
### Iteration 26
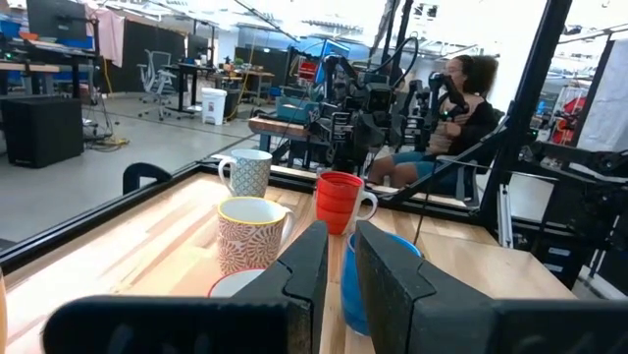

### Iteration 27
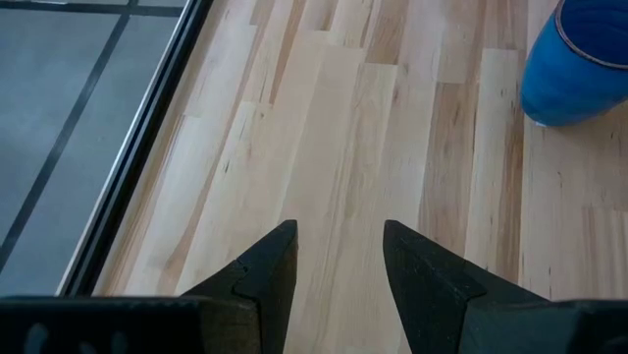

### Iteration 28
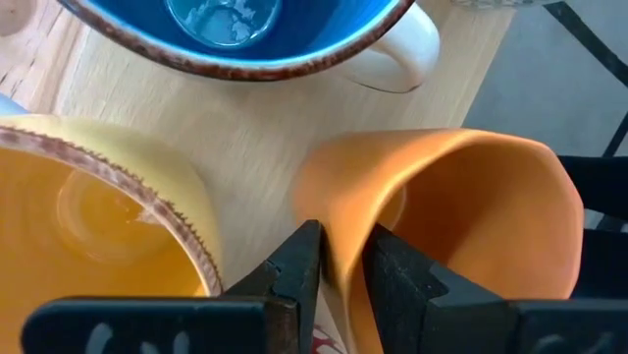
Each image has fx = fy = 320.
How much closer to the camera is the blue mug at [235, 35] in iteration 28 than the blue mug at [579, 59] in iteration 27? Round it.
0.07 m.
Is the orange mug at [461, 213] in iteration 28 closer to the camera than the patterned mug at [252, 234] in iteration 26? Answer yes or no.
Yes.
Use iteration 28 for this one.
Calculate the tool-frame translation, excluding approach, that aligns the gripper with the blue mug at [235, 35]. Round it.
Left: 0.05 m / up: 0.07 m.
